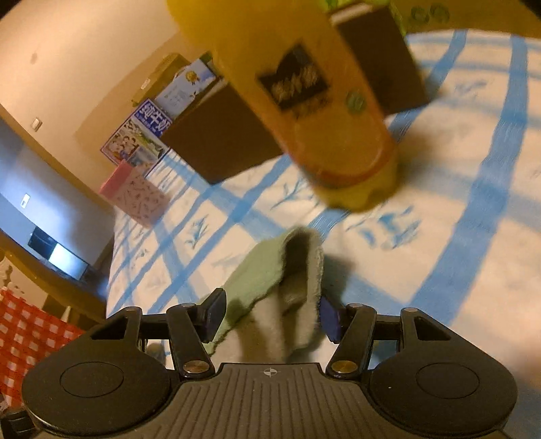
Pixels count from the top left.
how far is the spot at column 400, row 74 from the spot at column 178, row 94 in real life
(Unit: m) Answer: 0.872 meters
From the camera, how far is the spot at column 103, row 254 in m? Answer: 2.605 meters
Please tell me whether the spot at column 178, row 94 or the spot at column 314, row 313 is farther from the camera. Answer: The spot at column 178, row 94
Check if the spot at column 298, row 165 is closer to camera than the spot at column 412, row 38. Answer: Yes
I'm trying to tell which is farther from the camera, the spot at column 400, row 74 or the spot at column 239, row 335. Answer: The spot at column 400, row 74
